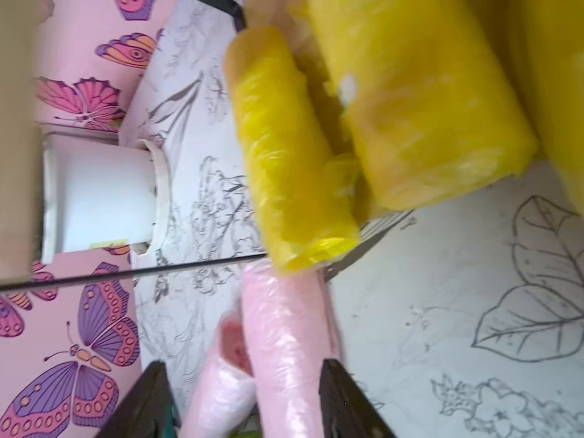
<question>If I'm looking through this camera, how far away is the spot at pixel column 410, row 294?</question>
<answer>177 mm</answer>
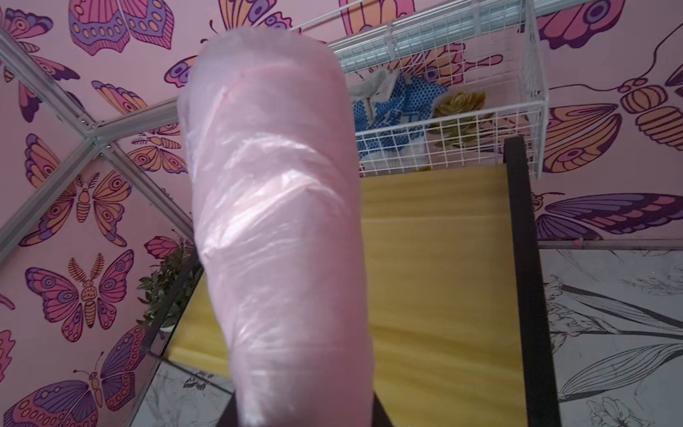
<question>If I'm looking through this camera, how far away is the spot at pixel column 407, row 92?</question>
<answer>385 mm</answer>
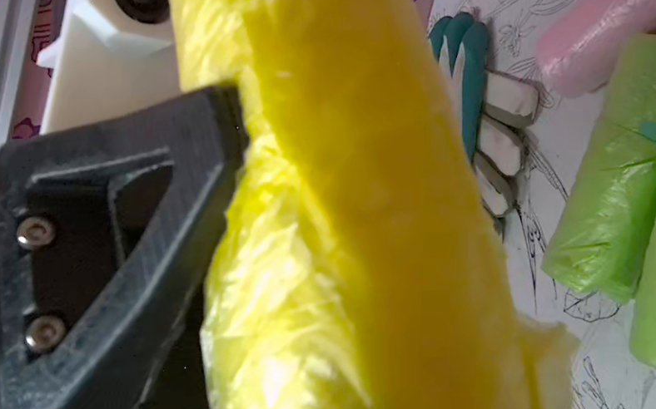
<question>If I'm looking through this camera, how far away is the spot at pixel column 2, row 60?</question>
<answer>536 mm</answer>
